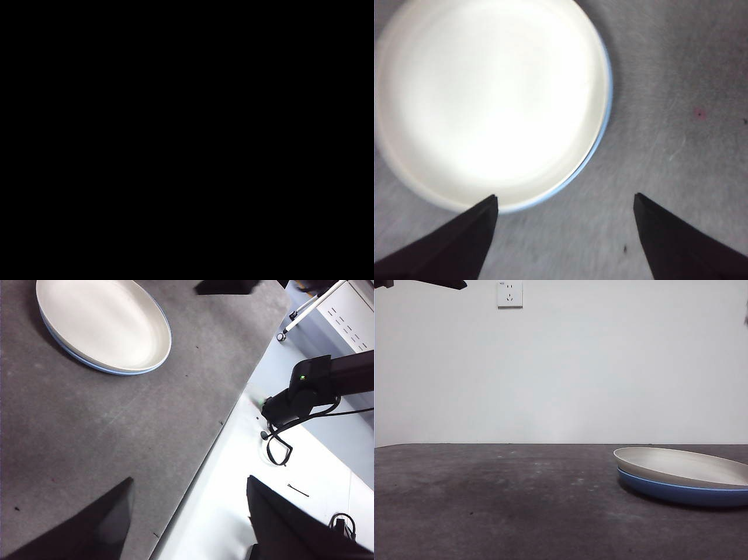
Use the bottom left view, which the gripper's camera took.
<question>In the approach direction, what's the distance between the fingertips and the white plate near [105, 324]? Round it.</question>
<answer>34 cm.</answer>
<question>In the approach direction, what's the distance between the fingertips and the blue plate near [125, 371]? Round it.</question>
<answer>29 cm.</answer>
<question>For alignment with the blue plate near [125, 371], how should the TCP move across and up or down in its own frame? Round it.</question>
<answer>Left by 10 cm, up by 0 cm.</answer>
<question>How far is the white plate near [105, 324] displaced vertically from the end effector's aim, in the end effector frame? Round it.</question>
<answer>Up by 7 cm.</answer>
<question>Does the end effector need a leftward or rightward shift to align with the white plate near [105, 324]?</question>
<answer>Left.</answer>
